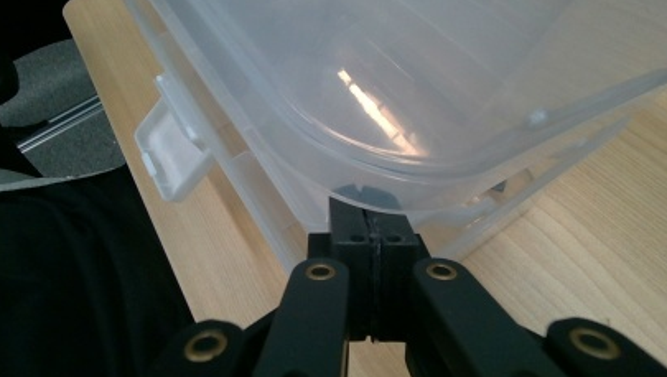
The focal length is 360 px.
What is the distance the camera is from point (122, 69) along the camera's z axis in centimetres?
38.2

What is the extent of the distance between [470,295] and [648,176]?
27.6 cm

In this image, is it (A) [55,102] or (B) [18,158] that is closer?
(B) [18,158]

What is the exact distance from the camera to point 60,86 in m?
1.17

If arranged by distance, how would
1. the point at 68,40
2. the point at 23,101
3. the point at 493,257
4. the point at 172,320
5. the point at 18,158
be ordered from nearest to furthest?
the point at 493,257 < the point at 172,320 < the point at 18,158 < the point at 68,40 < the point at 23,101

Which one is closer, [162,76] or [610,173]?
[162,76]

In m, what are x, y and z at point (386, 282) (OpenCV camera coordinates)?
(0.012, 0.021, 0.079)

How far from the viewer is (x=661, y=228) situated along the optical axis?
23.7 centimetres

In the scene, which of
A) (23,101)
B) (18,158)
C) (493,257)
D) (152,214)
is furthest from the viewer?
(23,101)

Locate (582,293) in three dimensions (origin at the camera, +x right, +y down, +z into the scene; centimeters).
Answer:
(15.7, 6.6, 22.5)

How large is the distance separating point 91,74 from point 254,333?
43.6cm

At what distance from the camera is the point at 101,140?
1184 millimetres

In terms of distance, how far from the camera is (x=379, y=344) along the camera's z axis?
22.8cm

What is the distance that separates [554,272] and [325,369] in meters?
0.24

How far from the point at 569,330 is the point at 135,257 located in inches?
12.01

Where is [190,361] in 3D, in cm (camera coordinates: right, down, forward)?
(-2.0, 2.5, 5.1)

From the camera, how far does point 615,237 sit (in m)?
0.24

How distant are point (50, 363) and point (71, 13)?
42.4 centimetres

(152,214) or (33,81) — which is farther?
(33,81)

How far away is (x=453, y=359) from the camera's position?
0.175 feet

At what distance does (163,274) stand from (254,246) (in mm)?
83

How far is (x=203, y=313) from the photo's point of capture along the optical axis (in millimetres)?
252

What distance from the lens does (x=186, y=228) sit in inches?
11.21
